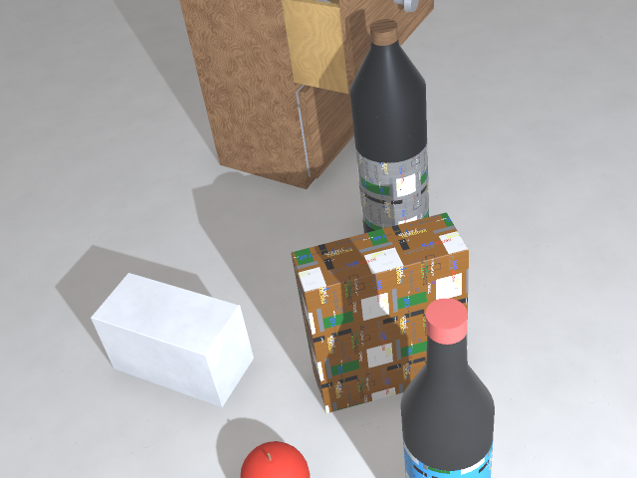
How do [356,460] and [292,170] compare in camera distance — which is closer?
[356,460]

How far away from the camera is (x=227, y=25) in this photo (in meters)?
1.053

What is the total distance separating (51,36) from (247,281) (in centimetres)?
88.5

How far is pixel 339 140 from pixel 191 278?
1.037 ft

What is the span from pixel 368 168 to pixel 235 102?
0.871ft

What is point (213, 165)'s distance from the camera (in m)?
1.257

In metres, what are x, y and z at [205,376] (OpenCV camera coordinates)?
(-0.125, 0.152, 0.885)

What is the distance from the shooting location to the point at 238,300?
103.9 centimetres

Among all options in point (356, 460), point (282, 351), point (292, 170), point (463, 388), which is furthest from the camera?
point (292, 170)

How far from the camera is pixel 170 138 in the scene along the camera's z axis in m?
1.325

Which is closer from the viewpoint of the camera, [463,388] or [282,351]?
[463,388]

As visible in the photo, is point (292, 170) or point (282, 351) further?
point (292, 170)

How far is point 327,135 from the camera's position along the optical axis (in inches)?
46.29

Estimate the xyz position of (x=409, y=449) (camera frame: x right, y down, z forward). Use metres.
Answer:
(0.076, 0.177, 0.678)

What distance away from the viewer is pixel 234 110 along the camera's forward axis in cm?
115.5

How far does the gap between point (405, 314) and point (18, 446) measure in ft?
1.539

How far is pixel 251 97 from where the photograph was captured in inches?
44.07

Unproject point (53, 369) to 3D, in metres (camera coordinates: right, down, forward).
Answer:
(-0.329, 0.162, 0.987)

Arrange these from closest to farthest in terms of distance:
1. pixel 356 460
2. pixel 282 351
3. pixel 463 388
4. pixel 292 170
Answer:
pixel 463 388, pixel 356 460, pixel 282 351, pixel 292 170

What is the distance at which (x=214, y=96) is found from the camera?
115.7 cm

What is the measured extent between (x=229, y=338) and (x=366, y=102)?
308 millimetres

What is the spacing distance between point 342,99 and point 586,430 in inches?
22.84

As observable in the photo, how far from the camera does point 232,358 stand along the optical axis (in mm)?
913
